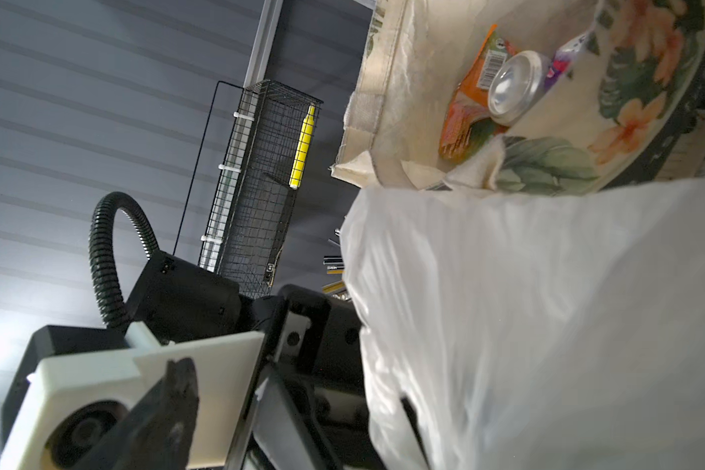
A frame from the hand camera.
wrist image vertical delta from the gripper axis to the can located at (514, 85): 3.4 cm up
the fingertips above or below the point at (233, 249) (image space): below
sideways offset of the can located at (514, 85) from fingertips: 15.9 cm to the right
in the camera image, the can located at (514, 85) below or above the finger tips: above
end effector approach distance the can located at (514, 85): 21.1 cm
